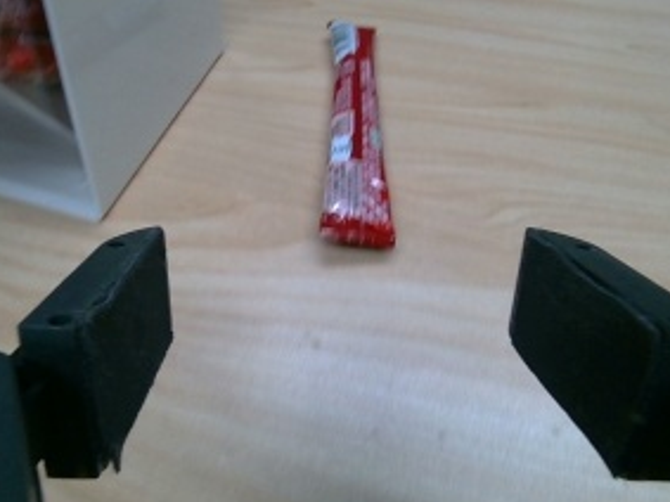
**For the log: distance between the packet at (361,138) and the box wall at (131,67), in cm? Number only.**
9.5

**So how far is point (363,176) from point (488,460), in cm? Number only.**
10.7

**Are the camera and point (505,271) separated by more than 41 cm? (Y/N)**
N

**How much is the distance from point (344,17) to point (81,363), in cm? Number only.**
27.3

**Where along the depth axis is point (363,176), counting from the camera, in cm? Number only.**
20.1

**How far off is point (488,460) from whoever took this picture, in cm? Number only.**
14.8

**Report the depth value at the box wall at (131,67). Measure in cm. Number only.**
19.3

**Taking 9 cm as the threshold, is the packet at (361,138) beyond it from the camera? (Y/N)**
Y

